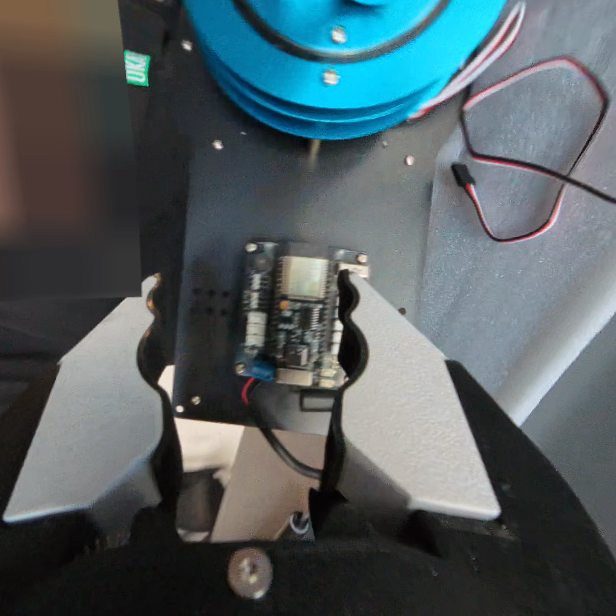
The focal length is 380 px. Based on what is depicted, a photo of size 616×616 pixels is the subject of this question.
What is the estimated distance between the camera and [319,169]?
0.685 feet

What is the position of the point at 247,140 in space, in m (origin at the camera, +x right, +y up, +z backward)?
(-0.035, 0.091, -0.204)

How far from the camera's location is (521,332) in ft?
0.550

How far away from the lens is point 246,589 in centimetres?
5.2

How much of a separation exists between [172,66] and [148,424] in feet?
0.674

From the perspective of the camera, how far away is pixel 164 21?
0.349m

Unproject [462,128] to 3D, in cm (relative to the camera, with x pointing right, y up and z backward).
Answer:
(7.6, 9.3, -21.1)

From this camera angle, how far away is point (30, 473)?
6.0 centimetres

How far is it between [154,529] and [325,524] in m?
0.026

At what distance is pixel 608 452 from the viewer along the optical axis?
0.456ft

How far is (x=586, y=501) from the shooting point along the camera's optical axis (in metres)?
0.142

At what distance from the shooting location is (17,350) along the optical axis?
0.264 meters

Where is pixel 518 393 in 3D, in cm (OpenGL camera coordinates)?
(8.0, -3.4, -16.5)

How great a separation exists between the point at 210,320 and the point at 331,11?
5.74 inches

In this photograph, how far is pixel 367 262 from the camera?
214 mm
